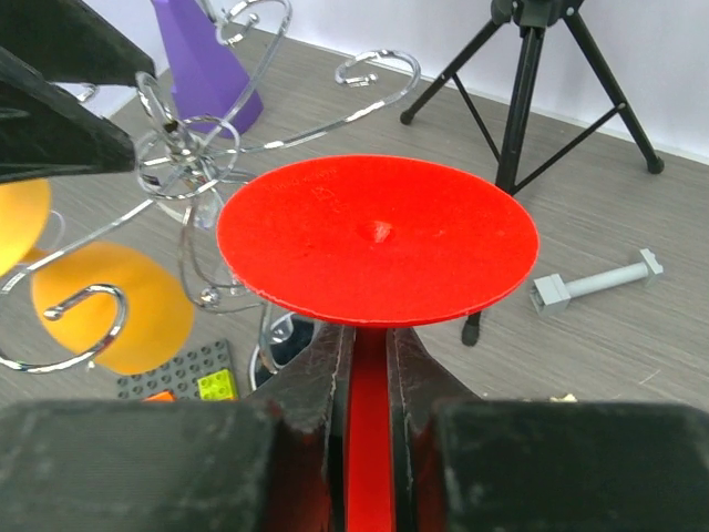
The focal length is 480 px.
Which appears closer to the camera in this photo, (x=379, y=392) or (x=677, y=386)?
(x=379, y=392)

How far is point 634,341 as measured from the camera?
48.4cm

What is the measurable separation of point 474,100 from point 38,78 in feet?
2.12

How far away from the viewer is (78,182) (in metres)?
0.74

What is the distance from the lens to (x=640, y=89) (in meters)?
0.59

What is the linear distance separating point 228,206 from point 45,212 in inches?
6.09

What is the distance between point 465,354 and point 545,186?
256 millimetres

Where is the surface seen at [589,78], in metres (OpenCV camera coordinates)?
(0.315, -0.251, 0.619)

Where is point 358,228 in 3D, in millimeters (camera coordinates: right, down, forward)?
(1, -9, 117)

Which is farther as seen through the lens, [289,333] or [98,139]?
[289,333]

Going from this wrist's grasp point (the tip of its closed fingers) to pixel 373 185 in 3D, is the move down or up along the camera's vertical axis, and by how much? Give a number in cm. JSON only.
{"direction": "up", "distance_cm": 3.9}

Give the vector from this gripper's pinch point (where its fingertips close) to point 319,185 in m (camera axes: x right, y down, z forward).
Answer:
(-0.015, -0.039, -0.019)

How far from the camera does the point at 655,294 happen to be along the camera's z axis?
508 mm

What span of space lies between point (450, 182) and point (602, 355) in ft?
1.44

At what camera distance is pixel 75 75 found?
0.23 metres

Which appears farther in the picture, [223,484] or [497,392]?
[497,392]

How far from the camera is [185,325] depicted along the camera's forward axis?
0.36 m

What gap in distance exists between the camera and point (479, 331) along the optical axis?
1.696 feet

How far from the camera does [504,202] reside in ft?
0.40

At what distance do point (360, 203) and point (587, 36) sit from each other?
0.40 meters

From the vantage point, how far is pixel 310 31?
0.84m

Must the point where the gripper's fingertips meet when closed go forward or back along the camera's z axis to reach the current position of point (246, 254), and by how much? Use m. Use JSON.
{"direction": "back", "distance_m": 0.046}

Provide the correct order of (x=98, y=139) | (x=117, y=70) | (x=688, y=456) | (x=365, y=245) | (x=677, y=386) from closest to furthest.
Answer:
1. (x=688, y=456)
2. (x=365, y=245)
3. (x=98, y=139)
4. (x=117, y=70)
5. (x=677, y=386)

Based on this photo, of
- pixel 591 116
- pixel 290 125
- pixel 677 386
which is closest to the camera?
pixel 677 386

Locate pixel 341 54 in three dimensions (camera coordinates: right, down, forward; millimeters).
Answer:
(-20, -360, 817)

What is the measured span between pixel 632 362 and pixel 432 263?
468 mm

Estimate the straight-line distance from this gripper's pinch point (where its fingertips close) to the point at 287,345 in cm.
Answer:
38.3
